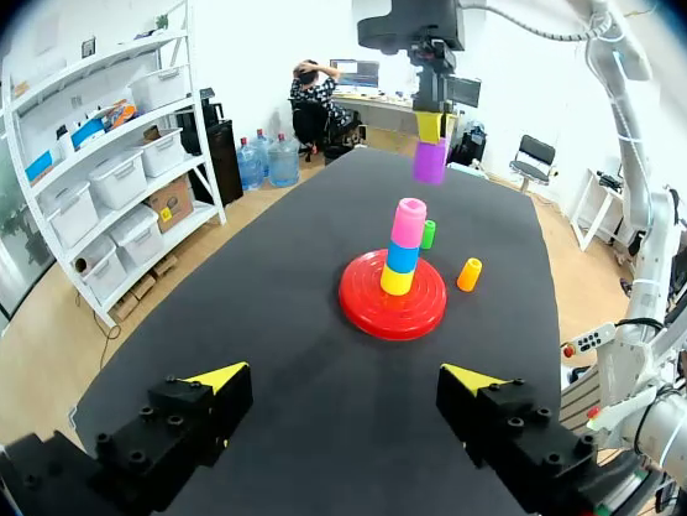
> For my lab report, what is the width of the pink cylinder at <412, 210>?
~36 millimeters
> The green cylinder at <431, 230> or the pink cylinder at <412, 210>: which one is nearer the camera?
the pink cylinder
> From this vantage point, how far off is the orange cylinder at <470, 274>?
~406 millimeters
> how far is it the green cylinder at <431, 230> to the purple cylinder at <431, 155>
~245 millimeters
